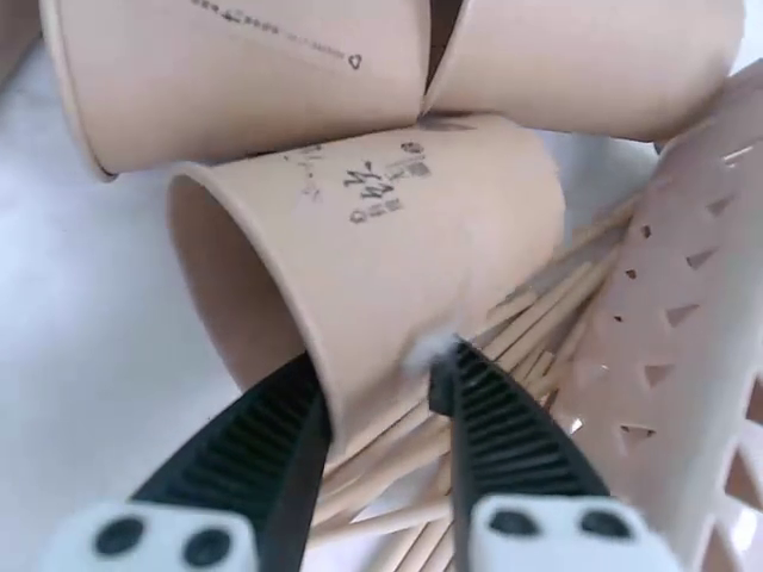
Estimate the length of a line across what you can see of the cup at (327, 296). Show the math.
True size ≈ 10.2 cm
Edges: (204, 319), (550, 256)
Size in pixels = sqrt((550 - 204)^2 + (319 - 256)^2) = 352 px
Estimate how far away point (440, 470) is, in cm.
17.6
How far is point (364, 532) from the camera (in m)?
0.170
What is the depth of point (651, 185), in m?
0.193
